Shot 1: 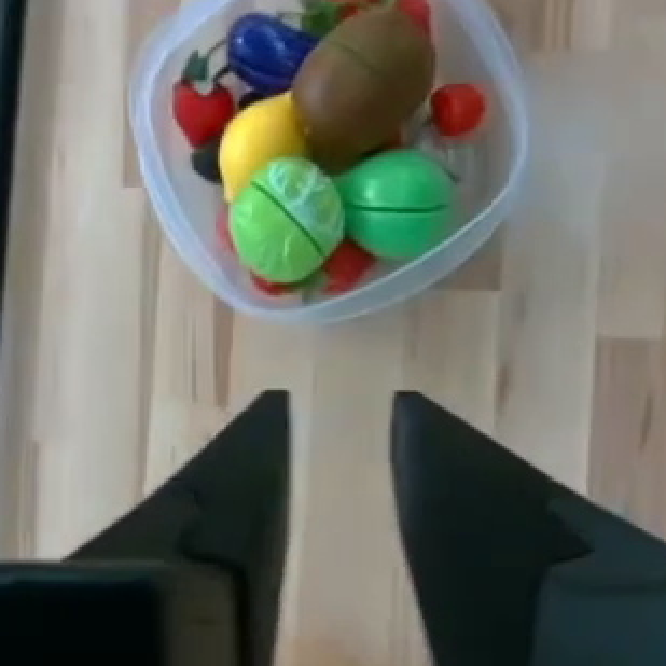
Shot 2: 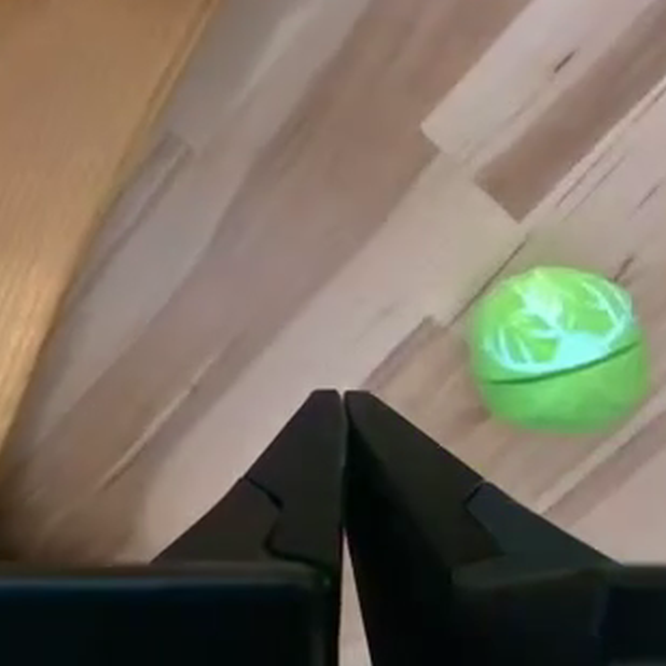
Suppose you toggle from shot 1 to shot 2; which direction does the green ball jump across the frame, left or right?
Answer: Right
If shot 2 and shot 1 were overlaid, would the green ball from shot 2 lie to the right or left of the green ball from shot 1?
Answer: Right
